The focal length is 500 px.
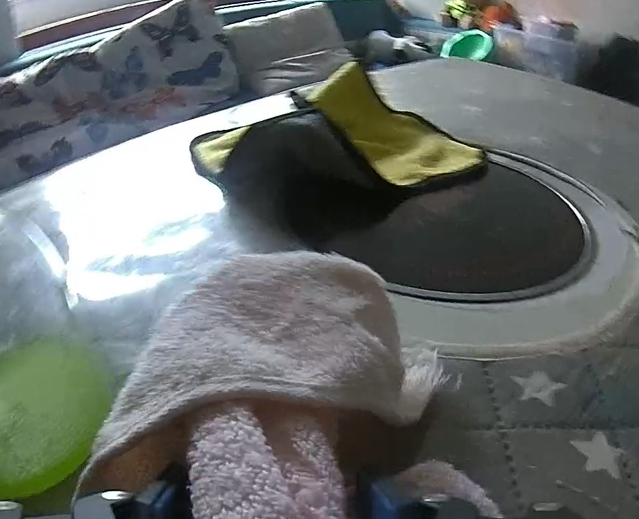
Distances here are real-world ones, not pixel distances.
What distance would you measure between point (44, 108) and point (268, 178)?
4.871 feet

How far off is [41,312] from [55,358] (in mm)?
18

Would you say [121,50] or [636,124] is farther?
[121,50]

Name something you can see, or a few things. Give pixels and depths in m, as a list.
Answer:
- table (614, 426): 0.186 m

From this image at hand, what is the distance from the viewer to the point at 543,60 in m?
1.972

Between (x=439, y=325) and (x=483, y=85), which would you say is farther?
(x=483, y=85)

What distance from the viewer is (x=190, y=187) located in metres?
0.405

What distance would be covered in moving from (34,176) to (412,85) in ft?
4.098

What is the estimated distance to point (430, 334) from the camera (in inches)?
9.52

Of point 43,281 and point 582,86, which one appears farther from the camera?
point 582,86

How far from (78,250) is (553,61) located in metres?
2.204

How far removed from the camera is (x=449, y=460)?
0.584 feet

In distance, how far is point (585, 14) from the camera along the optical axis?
6.454ft

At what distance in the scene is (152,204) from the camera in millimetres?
382

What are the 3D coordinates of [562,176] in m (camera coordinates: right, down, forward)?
(0.222, -0.083, 0.421)

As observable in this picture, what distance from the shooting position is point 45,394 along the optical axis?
0.506 feet

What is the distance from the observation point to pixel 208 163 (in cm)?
42.4

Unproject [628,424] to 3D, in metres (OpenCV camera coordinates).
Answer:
(0.140, 0.066, 0.185)
